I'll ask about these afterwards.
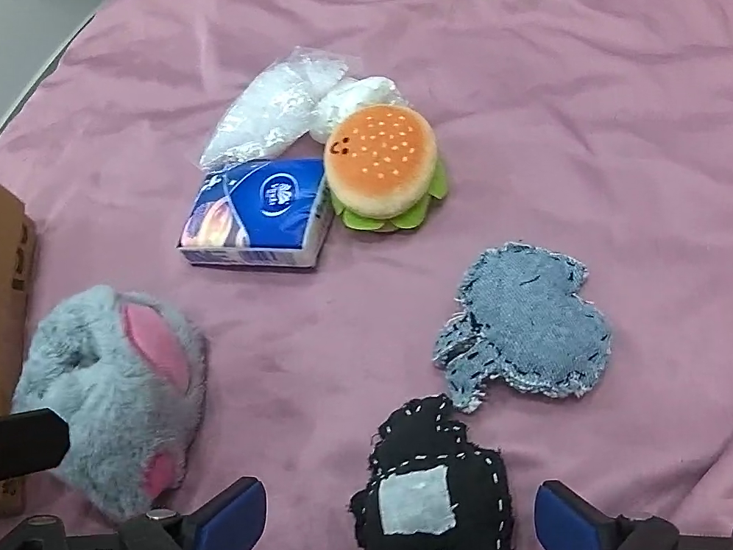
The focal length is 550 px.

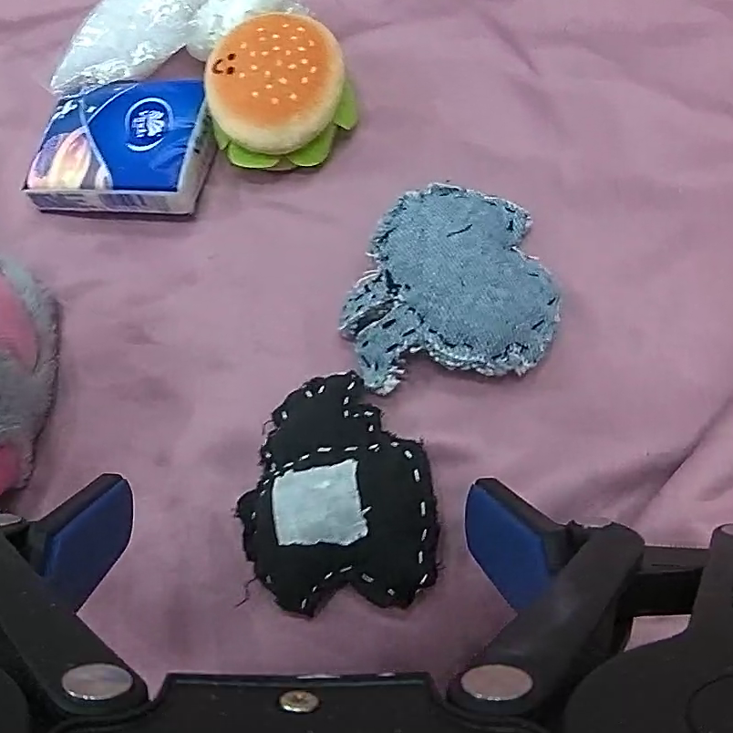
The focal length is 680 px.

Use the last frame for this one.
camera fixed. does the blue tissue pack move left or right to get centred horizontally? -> right
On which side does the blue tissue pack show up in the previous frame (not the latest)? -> left
